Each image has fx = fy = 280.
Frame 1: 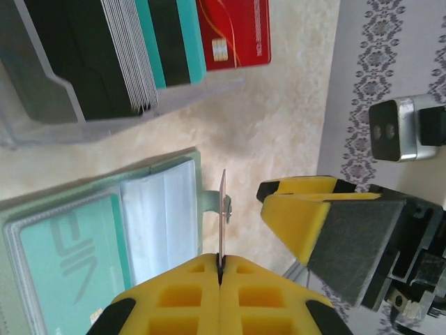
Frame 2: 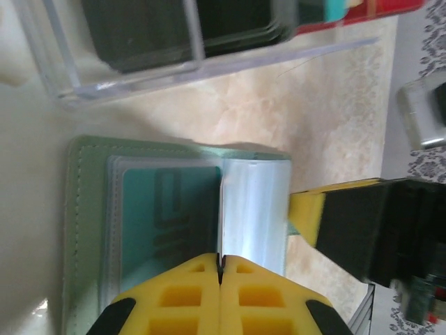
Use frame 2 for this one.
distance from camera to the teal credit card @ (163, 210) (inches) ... 4.5
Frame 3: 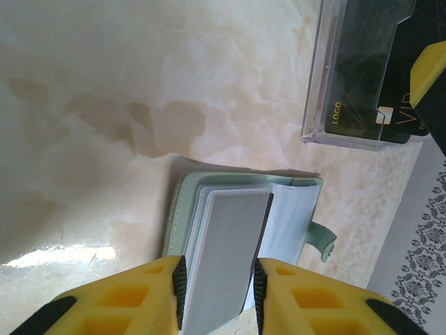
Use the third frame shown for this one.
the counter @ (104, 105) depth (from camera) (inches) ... 3.8
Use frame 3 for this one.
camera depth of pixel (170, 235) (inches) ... 4.9
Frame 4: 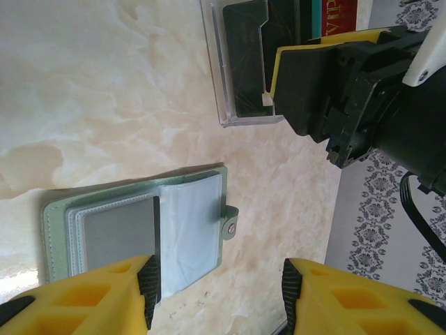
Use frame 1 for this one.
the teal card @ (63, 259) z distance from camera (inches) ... 5.8
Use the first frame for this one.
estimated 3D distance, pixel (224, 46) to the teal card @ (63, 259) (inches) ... 5.8
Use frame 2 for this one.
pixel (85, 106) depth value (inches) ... 3.5
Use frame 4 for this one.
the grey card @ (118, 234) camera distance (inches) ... 6.7
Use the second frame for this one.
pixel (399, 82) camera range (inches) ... 21.5
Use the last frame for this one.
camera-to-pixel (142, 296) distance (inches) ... 3.1
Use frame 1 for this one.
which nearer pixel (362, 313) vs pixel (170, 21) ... pixel (170, 21)
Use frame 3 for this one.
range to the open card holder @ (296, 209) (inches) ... 7.7
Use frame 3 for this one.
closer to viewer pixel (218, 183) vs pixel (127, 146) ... pixel (127, 146)
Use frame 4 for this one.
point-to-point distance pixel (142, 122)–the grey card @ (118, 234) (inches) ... 2.9
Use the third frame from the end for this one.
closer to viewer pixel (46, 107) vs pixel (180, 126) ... pixel (46, 107)
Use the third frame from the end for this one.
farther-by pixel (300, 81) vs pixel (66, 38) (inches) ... 5.0
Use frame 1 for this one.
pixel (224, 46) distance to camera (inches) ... 6.0
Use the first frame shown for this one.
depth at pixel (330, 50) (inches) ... 20.6
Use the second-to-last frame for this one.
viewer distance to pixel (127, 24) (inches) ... 3.7
